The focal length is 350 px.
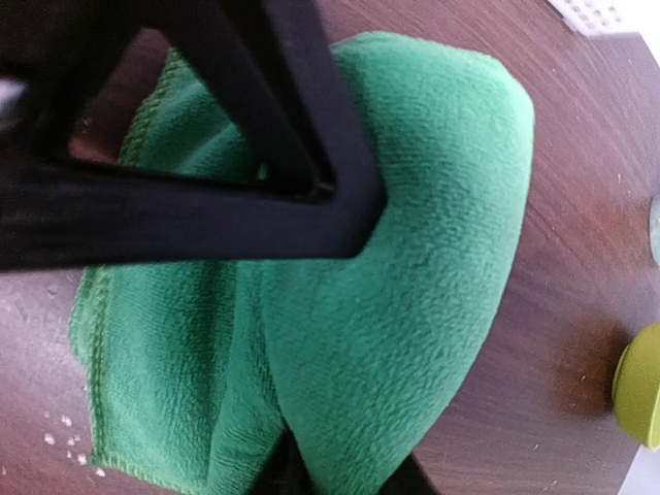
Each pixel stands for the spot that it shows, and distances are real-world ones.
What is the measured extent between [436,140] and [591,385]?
0.820ft

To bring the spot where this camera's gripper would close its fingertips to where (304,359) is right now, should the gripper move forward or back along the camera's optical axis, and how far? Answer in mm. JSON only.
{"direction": "back", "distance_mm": 25}

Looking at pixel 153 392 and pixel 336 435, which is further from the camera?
pixel 153 392

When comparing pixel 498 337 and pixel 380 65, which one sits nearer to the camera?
pixel 380 65

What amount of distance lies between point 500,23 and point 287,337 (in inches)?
8.67

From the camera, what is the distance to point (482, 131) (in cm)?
6.2

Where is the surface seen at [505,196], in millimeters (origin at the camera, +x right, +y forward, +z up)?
(33, 62, 10)

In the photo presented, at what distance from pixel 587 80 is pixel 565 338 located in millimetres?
201

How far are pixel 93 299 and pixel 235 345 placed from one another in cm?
4.9

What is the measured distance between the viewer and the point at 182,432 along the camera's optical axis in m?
0.09

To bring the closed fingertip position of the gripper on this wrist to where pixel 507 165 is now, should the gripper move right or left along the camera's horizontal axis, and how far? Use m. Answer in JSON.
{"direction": "right", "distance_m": 0.033}

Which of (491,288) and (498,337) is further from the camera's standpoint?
(498,337)

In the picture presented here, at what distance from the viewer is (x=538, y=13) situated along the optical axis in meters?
0.19

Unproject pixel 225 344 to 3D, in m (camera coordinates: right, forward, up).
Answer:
(-0.030, 0.091, -0.028)

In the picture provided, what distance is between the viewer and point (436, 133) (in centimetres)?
6.1

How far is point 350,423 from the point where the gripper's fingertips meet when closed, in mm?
38

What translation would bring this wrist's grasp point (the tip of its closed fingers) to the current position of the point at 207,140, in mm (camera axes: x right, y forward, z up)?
(-38, 2, 85)

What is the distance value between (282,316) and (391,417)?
0.03 meters

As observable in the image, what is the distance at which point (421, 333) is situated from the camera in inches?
2.33

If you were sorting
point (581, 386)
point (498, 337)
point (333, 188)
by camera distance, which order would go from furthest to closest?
point (581, 386)
point (498, 337)
point (333, 188)

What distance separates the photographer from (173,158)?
0.10 metres

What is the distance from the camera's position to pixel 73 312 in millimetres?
94

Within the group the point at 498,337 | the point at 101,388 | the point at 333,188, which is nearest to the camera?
the point at 333,188

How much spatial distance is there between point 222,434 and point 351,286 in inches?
2.41

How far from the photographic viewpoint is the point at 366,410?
2.35 inches

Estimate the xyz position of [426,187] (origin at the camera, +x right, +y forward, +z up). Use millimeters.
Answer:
(16, 61, 11)

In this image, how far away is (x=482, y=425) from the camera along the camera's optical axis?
0.15 meters
